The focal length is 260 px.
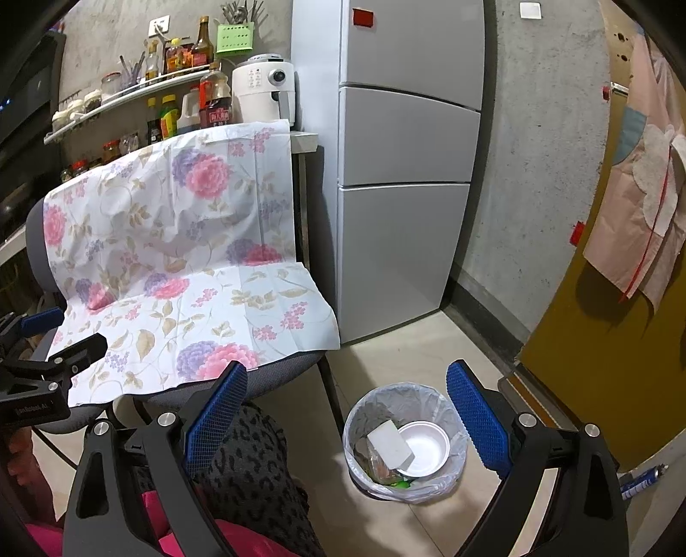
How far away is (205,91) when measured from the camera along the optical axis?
55.6cm

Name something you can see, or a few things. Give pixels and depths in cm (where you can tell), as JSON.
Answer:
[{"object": "small tube", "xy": [643, 476]}, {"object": "fridge", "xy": [403, 214], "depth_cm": 76.0}, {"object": "bin", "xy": [386, 403], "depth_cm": 58.1}, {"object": "door", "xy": [600, 343]}]

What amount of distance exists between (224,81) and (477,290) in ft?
4.074

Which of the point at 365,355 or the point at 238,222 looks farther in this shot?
the point at 365,355

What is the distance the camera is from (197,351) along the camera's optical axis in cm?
39.7

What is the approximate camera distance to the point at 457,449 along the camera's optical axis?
1.498 ft

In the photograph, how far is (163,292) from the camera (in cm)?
52.9

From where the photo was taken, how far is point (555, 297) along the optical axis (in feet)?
2.096

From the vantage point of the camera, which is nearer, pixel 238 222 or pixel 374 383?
pixel 238 222

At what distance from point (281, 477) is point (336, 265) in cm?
62.0

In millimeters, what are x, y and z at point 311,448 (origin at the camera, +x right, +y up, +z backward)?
(-101, -470, -692)

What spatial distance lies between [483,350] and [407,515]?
0.734 m

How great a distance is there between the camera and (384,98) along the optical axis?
518 millimetres

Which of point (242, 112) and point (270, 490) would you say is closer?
point (270, 490)

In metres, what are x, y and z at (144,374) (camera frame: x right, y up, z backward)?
(-0.344, -0.140, -0.341)

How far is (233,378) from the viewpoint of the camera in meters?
0.096

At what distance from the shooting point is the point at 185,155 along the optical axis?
0.485m

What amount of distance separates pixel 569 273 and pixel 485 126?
23.35 inches
